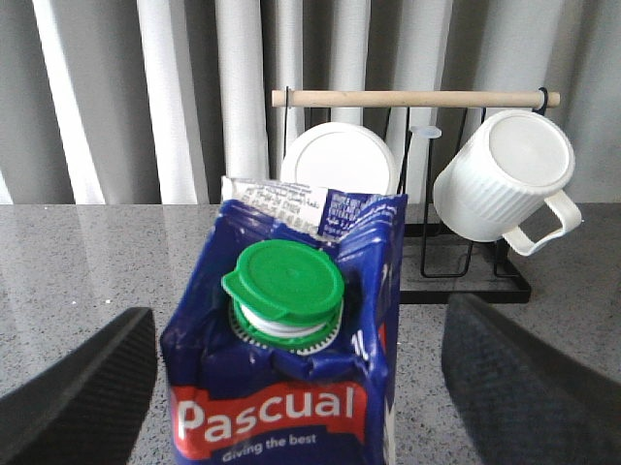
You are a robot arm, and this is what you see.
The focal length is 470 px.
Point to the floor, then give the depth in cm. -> Floor not found
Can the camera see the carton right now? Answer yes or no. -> Yes
